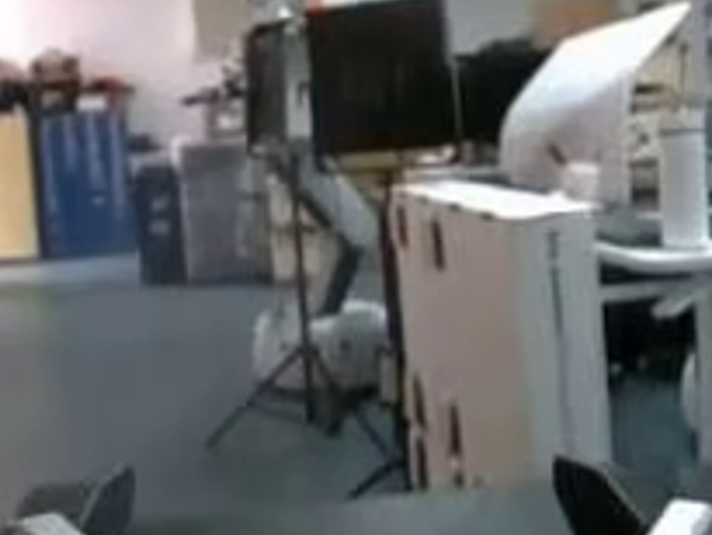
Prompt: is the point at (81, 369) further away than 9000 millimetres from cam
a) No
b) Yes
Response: a

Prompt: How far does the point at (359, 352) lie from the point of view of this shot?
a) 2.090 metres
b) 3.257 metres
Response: b

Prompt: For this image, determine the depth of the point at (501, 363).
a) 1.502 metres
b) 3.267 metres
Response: a

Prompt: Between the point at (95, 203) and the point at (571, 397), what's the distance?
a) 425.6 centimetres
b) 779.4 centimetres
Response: a

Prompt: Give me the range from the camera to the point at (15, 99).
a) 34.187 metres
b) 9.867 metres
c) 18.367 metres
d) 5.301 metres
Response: d

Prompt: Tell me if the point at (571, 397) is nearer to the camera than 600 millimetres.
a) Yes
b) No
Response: b

